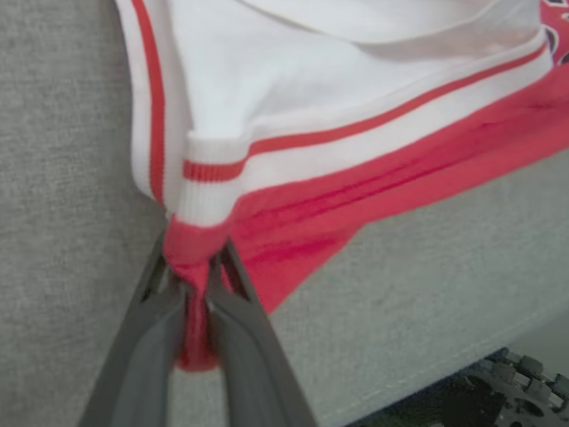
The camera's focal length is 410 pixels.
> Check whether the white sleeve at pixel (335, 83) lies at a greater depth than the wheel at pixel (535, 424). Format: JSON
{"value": false}
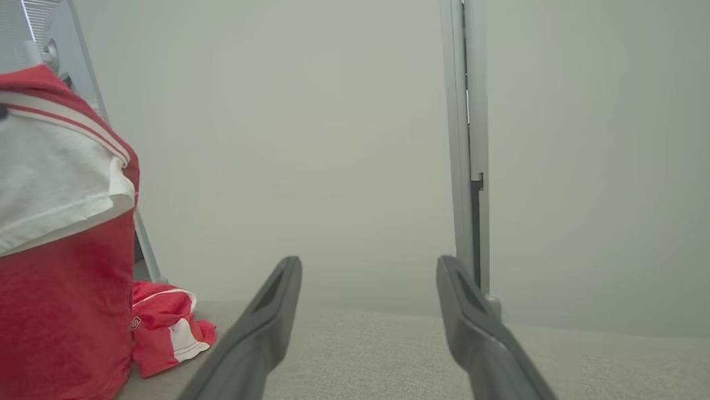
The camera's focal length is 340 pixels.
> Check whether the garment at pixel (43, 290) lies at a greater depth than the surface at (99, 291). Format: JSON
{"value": false}
